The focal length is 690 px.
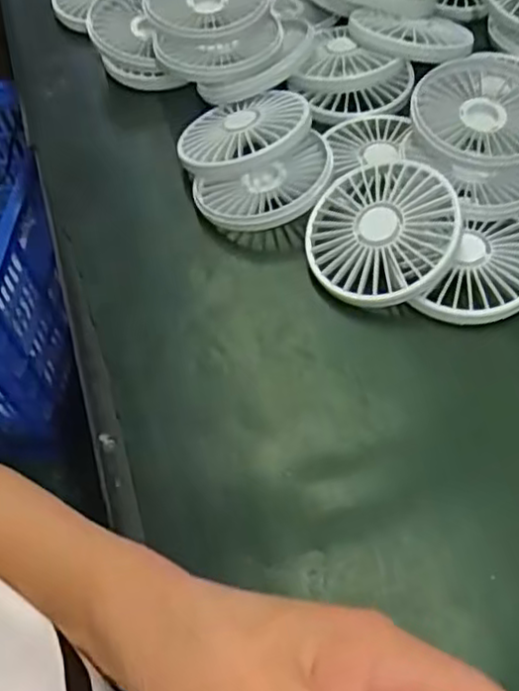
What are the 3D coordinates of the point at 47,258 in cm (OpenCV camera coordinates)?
(-30.6, -12.5, 102.1)

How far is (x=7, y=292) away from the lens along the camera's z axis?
939 millimetres

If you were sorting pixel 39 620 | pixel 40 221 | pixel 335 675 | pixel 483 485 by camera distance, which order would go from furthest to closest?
pixel 40 221 > pixel 483 485 > pixel 39 620 > pixel 335 675

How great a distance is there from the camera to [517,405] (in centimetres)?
33.6

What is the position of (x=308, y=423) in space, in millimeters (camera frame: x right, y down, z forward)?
(25, 40, 350)

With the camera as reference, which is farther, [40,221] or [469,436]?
[40,221]

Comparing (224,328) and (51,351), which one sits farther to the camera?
(51,351)

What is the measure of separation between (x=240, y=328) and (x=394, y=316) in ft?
0.285

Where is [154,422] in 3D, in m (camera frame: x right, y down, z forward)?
(-0.054, 0.039, 0.356)

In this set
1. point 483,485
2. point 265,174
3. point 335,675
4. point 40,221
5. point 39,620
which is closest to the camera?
point 335,675

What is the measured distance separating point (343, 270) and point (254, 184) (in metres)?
0.091

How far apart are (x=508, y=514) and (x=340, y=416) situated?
0.305 feet

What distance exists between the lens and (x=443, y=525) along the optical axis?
0.309 metres

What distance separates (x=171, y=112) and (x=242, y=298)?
17.8 centimetres

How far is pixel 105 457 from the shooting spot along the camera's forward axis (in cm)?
35.6

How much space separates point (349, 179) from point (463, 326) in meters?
0.113

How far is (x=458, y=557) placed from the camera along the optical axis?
0.303m

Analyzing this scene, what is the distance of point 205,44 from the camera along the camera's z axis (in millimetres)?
494

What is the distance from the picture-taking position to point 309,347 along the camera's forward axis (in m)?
0.377

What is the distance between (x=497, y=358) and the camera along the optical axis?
13.94 inches

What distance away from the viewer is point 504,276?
383mm

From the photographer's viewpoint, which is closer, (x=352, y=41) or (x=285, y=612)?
(x=285, y=612)

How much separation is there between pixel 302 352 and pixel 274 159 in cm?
12.9
